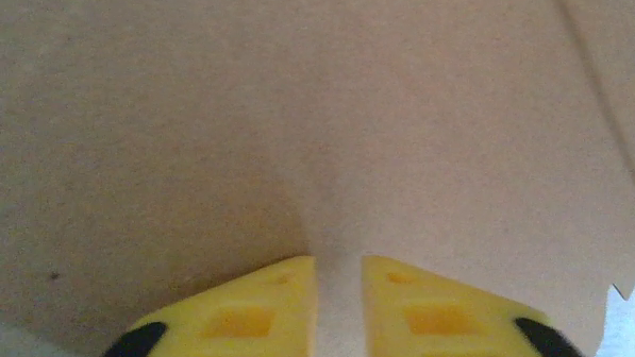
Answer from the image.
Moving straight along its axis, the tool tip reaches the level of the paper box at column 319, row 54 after two centimetres.
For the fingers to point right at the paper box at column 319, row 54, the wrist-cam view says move up.
